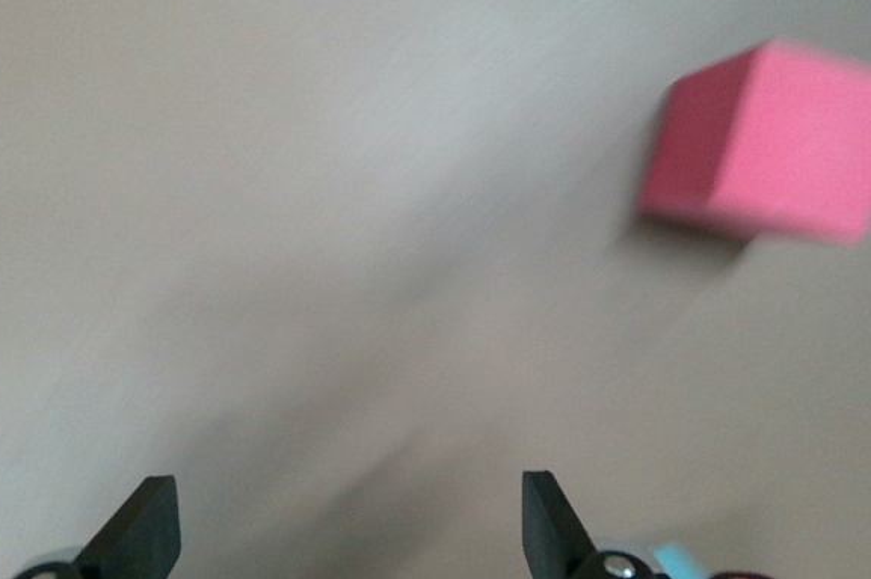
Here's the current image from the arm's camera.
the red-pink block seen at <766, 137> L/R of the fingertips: right
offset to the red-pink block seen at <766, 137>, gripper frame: 15.4 cm to the right, 10.2 cm up and 6.7 cm forward
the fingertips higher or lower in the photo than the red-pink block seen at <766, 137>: lower
